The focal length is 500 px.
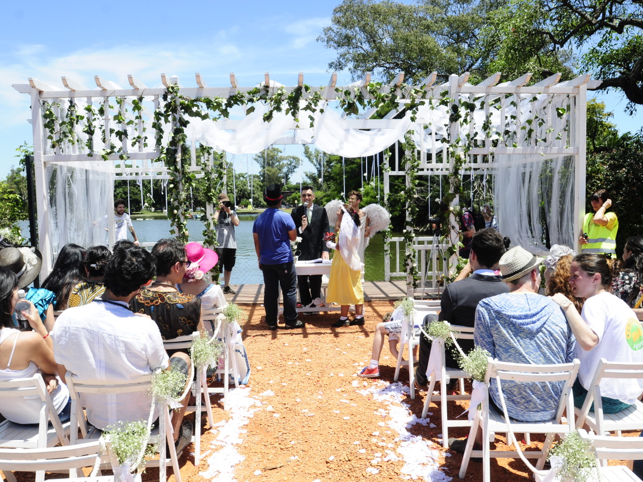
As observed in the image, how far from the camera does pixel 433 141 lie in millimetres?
8179

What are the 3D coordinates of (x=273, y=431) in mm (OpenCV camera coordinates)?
(-346, 1363, 3588)

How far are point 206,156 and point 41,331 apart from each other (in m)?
6.05

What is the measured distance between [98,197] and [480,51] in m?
17.0

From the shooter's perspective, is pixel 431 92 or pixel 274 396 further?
pixel 431 92

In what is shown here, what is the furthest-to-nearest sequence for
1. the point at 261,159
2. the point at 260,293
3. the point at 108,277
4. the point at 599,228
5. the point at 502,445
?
the point at 261,159
the point at 260,293
the point at 599,228
the point at 502,445
the point at 108,277

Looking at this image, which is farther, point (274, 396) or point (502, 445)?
point (274, 396)

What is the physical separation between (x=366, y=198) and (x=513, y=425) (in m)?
17.4

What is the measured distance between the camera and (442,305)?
11.6ft

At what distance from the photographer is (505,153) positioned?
6.78 m

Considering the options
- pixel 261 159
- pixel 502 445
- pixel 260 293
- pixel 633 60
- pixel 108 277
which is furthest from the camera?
pixel 261 159

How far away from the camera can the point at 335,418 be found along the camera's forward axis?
376 centimetres

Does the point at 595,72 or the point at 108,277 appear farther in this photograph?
the point at 595,72

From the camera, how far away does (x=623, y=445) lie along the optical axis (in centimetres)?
181

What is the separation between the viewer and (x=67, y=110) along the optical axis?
252 inches

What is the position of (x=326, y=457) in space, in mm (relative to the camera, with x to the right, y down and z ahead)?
(29, 1381, 3188)

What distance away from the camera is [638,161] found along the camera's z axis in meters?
9.60

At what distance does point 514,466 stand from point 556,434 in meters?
0.33

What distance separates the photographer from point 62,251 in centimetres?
373

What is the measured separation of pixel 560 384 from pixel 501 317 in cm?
49

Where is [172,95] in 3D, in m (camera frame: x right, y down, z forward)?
(-1.84, -1.80, 6.19)

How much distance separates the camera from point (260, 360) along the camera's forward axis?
5.22m

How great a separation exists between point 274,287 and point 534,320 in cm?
405
